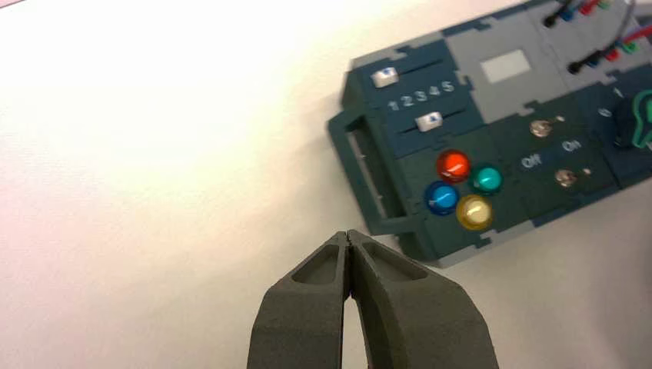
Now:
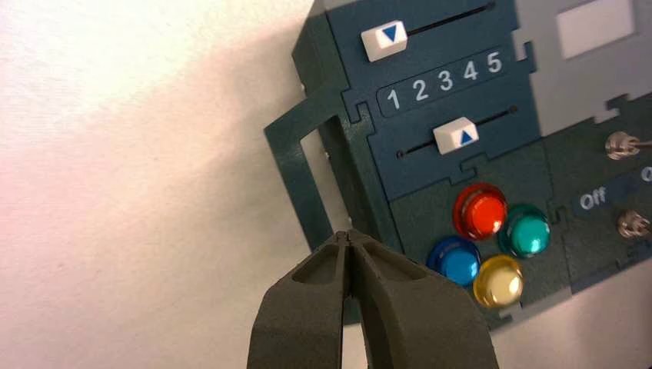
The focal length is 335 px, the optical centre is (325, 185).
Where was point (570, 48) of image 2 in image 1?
[493, 78]
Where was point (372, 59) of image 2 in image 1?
[378, 86]
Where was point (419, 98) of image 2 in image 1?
[408, 104]
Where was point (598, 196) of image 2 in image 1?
[535, 159]
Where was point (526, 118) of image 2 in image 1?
[473, 114]
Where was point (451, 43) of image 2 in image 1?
[421, 78]
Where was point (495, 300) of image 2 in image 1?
[474, 224]
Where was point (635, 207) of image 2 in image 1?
[564, 166]
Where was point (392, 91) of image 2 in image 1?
[392, 102]
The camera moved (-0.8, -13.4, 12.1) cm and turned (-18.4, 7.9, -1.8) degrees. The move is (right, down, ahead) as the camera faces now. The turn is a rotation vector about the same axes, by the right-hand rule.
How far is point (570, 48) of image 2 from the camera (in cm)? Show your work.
Same point in image 1: (493, 78)
Lens distortion: small
Corrected for the turn = (493, 78) rotated by (18.4, -7.9, 1.8) degrees = (466, -41)
Shift in x = 466 - 570 = -104 px
Pixels from centre = 466 - 325 = 141 px
Depth = (focal length · move right - pixels from centre · move ahead) / shift = (335 · (-0.8) - 141 · 12.1) / (-104) = (-268 - 1706.1) / (-104) = -1974.1 / (-104) = 19.0 cm
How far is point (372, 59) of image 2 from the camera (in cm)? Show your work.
Same point in image 1: (378, 86)
Lens distortion: small
Corrected for the turn = (378, 86) rotated by (18.4, -7.9, 1.8) degrees = (341, -45)
Shift in y = -45 - 59 = -104 px
Pixels from centre = -45 - 185 = -230 px
Depth = (focal length · move down - pixels from centre · move ahead) / shift = (335 · (-13.4) - (-230) · 12.1) / (-104) = (-4489 - (-2783)) / (-104) = -1706 / (-104) = 16.4 cm
